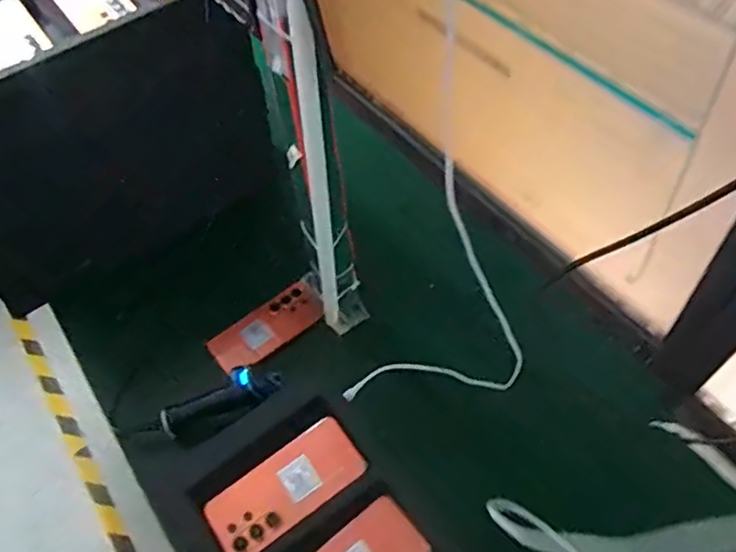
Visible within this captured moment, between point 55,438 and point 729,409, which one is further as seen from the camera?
point 55,438

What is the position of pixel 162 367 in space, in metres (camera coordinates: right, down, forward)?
(-0.352, 0.157, 1.028)

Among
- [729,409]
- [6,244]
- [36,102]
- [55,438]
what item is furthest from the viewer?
[55,438]

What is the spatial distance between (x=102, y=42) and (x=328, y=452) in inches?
22.42

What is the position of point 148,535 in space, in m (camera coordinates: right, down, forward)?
(-0.524, 0.616, 1.427)

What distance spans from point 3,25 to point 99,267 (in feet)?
1.20

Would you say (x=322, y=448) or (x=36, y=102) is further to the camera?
(x=36, y=102)

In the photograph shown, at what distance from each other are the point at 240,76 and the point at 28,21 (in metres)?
0.32

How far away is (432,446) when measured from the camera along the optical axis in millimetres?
650

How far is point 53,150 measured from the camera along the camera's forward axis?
0.80 m

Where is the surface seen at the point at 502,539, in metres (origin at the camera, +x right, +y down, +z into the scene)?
(0.133, 0.261, 0.595)

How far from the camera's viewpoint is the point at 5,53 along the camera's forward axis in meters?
0.89

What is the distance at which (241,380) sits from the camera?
767mm

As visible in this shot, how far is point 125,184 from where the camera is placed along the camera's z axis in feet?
2.90

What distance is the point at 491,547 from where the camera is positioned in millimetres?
595

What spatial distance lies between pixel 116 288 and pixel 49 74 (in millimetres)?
348

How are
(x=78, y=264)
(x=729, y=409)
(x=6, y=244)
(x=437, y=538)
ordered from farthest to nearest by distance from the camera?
(x=78, y=264) → (x=6, y=244) → (x=437, y=538) → (x=729, y=409)

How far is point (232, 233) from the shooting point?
100.9 centimetres

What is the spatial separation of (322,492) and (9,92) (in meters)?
0.59

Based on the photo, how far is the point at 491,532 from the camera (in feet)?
1.96

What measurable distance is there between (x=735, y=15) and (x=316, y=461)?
570 mm

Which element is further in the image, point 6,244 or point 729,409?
point 6,244

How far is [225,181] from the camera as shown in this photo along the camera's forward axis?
0.96 m
